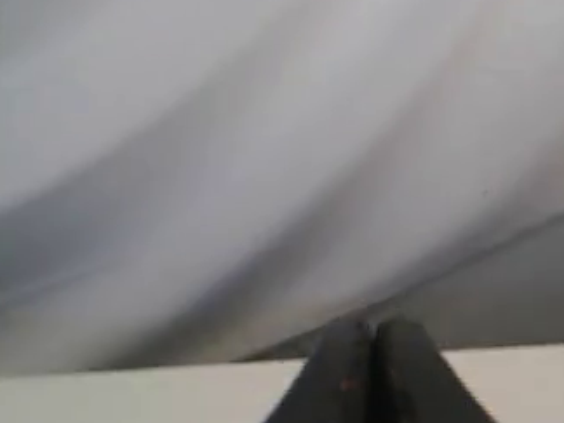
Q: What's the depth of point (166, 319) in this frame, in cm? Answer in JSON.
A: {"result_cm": 106.8}
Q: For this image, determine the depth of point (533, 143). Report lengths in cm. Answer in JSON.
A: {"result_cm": 98.8}
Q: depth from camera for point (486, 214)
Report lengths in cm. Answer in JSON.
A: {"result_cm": 101.7}
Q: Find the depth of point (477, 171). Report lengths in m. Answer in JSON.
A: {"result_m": 0.998}
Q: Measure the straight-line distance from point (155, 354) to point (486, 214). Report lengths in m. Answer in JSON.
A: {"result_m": 0.441}
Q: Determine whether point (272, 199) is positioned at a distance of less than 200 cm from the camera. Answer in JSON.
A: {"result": true}
